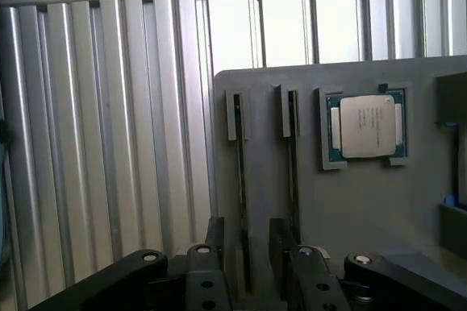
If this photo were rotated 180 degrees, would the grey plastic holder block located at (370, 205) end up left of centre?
Yes.
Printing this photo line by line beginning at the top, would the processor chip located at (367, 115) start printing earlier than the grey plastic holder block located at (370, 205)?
Yes.
